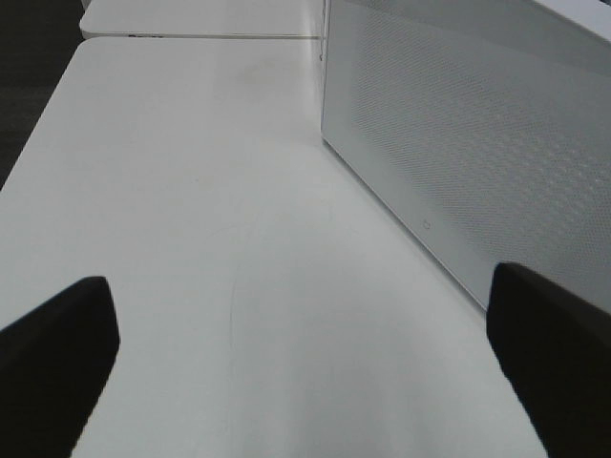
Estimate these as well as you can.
Query: Quick one: point [558, 406] nearer the lens than point [499, 409]? Answer yes or no.
Result: yes
Query: Checking: how far is point [413, 364] from my camera right now?
Result: It's 375mm away.
Query: Please tell me the depth of point [351, 224] as seen from the camera.
Result: 467mm, roughly.
Query: Quick check: how far is point [410, 364] from point [558, 406]?
Result: It comes to 293mm.
Query: Point [228, 266] or point [410, 364]: which one is nearer the camera?
Result: Point [410, 364], I think.
Query: I'd like the distance from the camera to point [123, 336].
Result: Maybe 387mm.
Query: Point [413, 364] from point [228, 266], distance?
Result: About 180mm apart.
